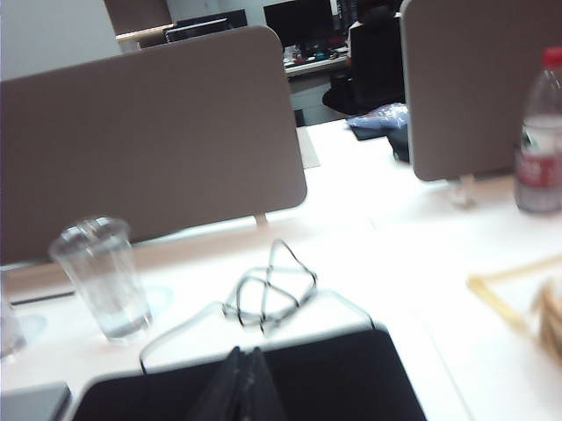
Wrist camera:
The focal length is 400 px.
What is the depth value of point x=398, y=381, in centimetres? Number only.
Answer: 39.2
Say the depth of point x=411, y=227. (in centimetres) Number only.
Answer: 65.5
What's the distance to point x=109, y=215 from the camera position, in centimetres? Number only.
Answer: 74.8
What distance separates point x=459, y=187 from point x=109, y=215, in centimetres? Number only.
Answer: 64.8
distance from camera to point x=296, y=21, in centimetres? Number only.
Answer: 375.1
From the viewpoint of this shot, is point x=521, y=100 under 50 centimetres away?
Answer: no
